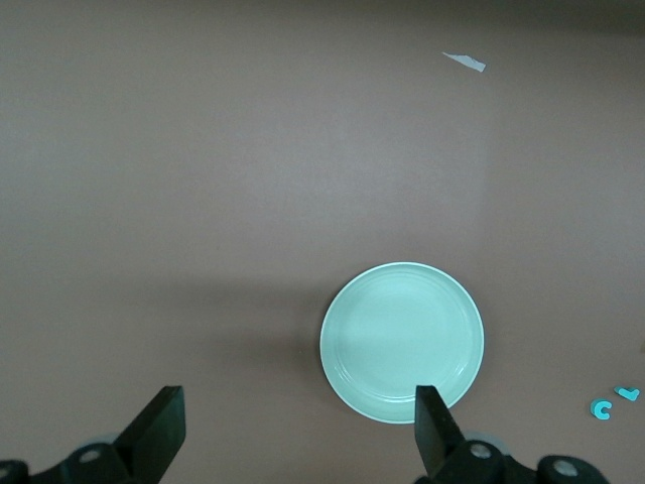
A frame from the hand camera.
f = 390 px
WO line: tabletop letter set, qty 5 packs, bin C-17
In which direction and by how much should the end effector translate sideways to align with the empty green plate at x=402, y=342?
Right by 10.6 cm

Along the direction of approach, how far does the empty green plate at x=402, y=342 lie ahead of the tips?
Around 31.6 cm

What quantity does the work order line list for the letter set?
5 packs

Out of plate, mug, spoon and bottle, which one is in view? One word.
Plate

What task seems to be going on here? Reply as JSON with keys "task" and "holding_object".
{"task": "unclear, possibly picking up or placing small items near a round dish", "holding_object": false}

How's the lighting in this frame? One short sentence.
It's dim and soft, with a faint shadow to the left of the round item and a darker top edge.

